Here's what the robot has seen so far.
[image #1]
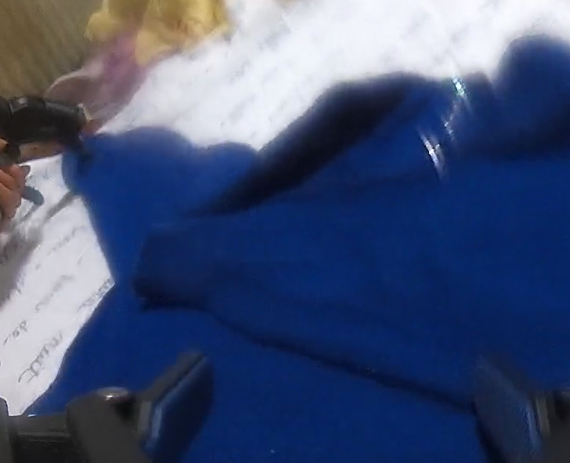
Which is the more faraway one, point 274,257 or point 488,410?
Point 274,257
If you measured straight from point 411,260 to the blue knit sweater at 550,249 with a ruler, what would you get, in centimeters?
5.5 centimetres
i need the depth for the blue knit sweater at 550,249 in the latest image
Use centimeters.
19.6 centimetres
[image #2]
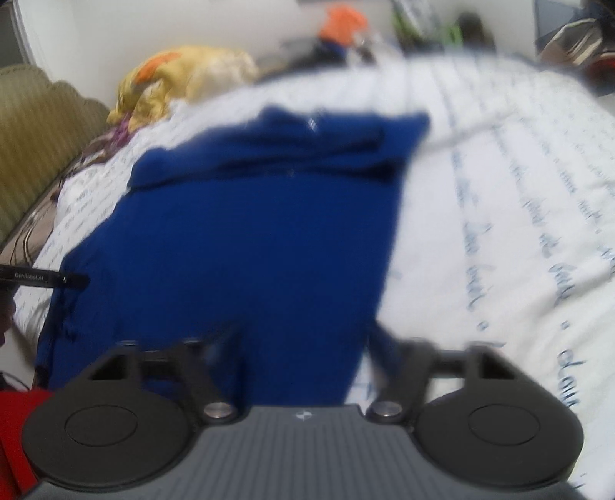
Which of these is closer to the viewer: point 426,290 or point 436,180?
Point 426,290
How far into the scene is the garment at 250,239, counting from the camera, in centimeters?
23.7 centimetres
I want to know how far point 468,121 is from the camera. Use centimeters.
30.9 centimetres
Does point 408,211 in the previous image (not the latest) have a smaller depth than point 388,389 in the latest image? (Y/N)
N
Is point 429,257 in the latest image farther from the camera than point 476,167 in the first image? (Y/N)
N
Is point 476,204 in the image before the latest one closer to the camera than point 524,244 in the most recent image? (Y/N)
N
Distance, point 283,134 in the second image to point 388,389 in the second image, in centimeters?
33.7 centimetres
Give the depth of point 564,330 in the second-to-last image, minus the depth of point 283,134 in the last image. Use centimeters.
-17.2 centimetres
